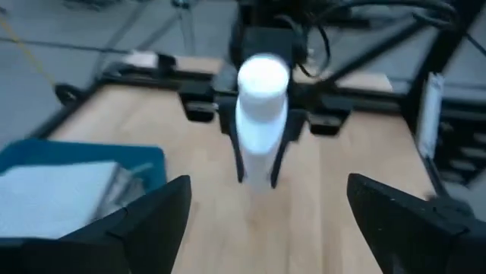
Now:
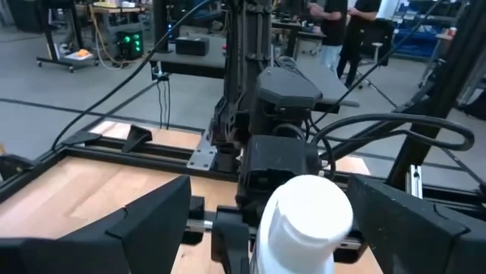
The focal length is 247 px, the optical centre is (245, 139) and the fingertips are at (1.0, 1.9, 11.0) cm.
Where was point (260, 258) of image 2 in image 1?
[236, 117]
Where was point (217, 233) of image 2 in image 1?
[222, 112]
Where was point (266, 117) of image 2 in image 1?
[265, 9]
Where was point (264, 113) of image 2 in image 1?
[263, 5]
